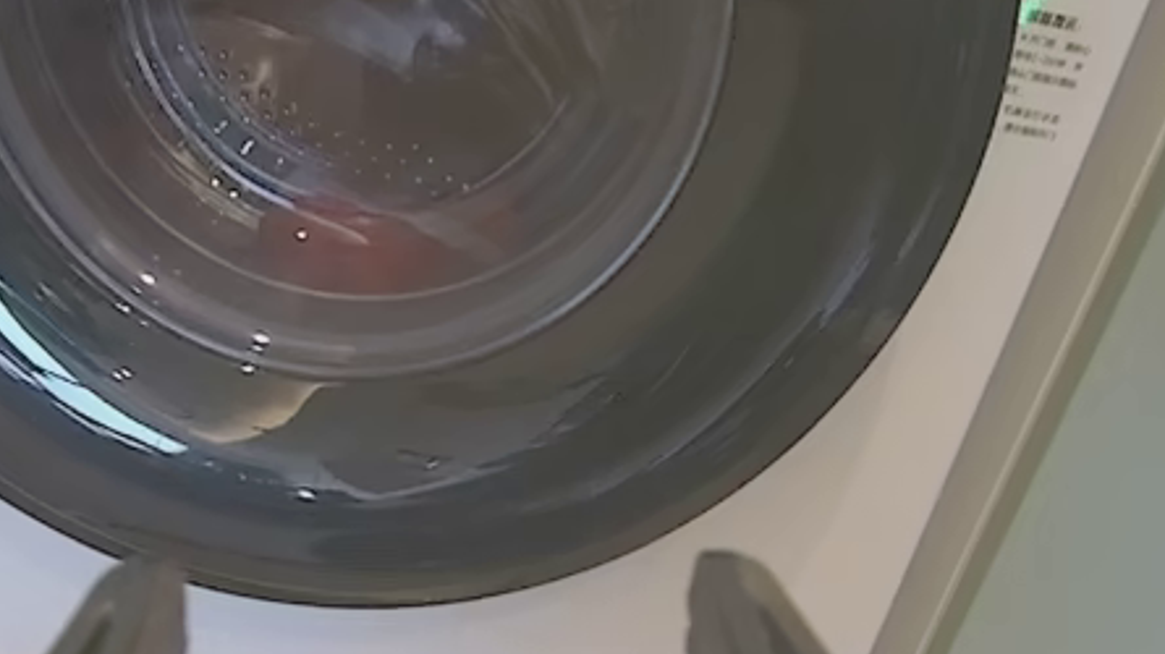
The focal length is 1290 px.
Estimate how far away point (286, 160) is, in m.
0.555
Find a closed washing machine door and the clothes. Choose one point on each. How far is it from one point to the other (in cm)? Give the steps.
Closed washing machine door: at (339, 32), depth ≈ 52.6 cm
Clothes: at (362, 236), depth ≈ 56.3 cm
Difference in the image plane ≈ 7.8 cm
Depth difference = 56.3 − 52.6 = 3.7 cm
Distance = √(difference in the image plane² + depth difference²) = √(7.8² + 3.7²) = 8.6 cm
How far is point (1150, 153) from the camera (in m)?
0.523
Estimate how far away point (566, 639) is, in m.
0.648
